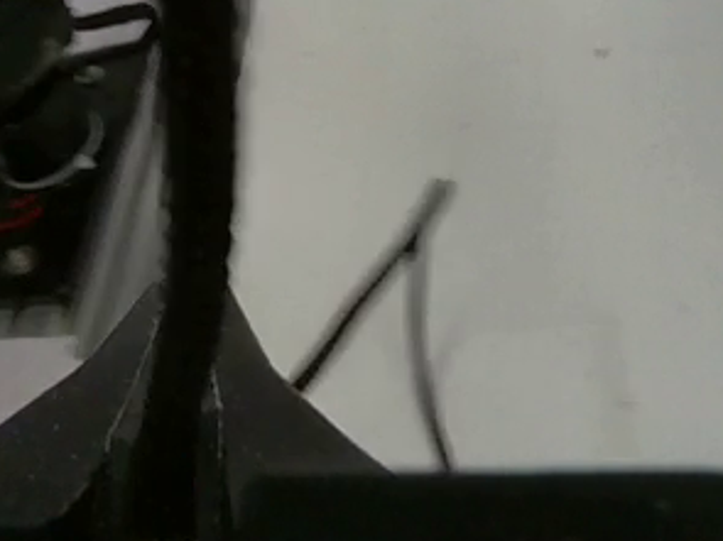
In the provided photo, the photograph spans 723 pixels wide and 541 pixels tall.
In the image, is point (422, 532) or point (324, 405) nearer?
point (422, 532)

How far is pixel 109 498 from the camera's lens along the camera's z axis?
0.068 meters

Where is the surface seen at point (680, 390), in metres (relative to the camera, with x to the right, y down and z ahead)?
(0.117, 0.044, 0.379)

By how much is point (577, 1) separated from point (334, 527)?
0.518m

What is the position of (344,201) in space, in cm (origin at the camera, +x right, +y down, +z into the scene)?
(-0.9, -3.4, 46.8)

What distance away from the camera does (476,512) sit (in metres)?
0.034

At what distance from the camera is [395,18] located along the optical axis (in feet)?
1.771

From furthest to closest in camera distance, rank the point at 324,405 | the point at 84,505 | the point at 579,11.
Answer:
the point at 579,11, the point at 324,405, the point at 84,505

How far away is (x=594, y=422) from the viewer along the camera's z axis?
37.8 cm

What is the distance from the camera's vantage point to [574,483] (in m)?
0.035

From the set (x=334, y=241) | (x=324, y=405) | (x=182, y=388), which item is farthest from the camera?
(x=334, y=241)

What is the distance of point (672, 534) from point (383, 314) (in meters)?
0.390

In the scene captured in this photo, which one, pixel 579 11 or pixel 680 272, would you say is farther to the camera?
pixel 579 11

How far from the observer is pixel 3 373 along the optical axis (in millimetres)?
449

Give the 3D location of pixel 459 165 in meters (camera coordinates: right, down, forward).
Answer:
(0.045, -0.051, 0.466)

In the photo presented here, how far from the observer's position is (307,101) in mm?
517

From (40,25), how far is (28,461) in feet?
1.422

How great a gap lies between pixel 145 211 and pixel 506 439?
0.735 ft

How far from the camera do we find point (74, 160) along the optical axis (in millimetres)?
521

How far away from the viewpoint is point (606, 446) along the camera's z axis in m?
0.371

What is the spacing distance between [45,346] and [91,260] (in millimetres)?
52

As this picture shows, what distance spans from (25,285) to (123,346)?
39.6cm
